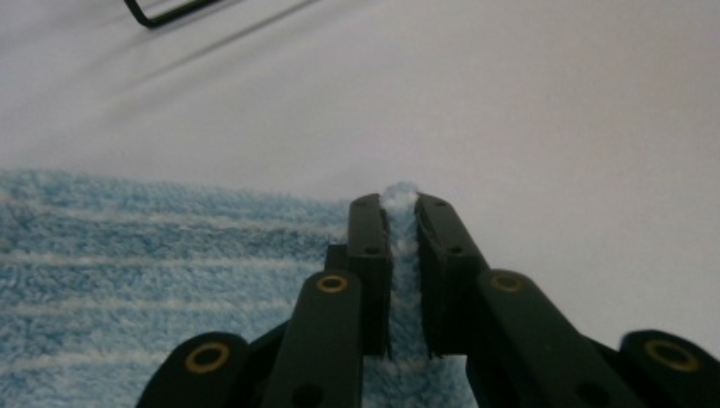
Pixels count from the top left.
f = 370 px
Is the light blue striped towel at [128, 281] less than 7 inches out from the lens? Yes or no? Answer: yes
Identify the one closer to the camera: the surface at [82, 182] or the surface at [75, 311]. Answer: the surface at [75, 311]
I'd like to know which is nearer the camera: the surface at [56, 342] or the surface at [664, 67]. Answer: the surface at [56, 342]
At what distance from the camera does the surface at [28, 267] appear? Answer: 3.9 inches
